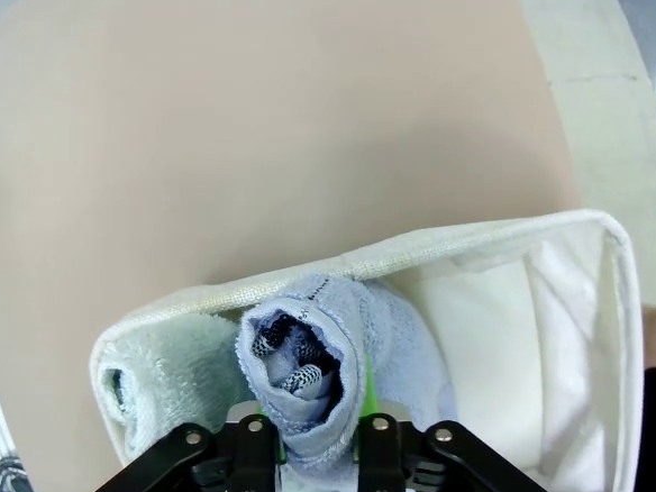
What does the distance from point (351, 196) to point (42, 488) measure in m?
0.457

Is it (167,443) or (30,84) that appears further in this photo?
(30,84)

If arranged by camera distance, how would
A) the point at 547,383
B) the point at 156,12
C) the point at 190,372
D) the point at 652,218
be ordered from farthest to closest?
the point at 652,218, the point at 156,12, the point at 547,383, the point at 190,372

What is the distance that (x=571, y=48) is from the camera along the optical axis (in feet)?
3.655

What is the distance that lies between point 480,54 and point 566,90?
112.4 centimetres

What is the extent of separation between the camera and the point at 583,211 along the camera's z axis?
169 millimetres

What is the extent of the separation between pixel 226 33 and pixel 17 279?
302mm

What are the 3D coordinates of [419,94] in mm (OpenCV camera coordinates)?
(70, -115, 291)

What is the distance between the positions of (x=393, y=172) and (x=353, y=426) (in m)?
0.225

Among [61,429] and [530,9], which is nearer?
[61,429]

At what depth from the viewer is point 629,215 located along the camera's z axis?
43.88 inches

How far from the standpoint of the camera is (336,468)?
96 mm

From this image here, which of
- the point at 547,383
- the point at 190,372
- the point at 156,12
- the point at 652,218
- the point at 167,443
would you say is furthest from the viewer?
the point at 652,218

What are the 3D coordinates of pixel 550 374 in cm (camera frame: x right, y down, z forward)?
(17.3, 9.8, 27.2)

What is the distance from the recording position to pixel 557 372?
26.7cm

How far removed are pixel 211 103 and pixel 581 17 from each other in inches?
58.39

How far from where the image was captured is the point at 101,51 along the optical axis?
0.309 m

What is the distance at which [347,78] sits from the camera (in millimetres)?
295

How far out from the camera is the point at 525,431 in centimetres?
28.1

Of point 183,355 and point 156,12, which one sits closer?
point 183,355

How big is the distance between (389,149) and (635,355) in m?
0.216

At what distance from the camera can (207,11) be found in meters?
0.302

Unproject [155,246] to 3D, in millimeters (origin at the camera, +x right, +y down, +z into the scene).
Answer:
(-137, 0, 305)
